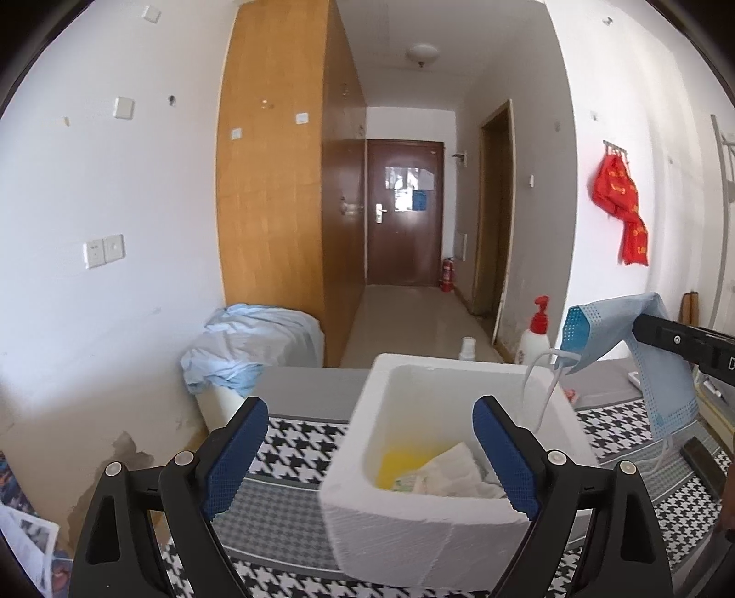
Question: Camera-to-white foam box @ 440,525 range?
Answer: roughly 4.5 inches

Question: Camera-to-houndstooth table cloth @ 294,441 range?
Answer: roughly 14.5 inches

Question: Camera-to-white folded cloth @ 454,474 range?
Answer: roughly 9.2 inches

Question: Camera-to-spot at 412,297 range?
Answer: roughly 134.9 inches

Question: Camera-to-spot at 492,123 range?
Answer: roughly 74.8 inches

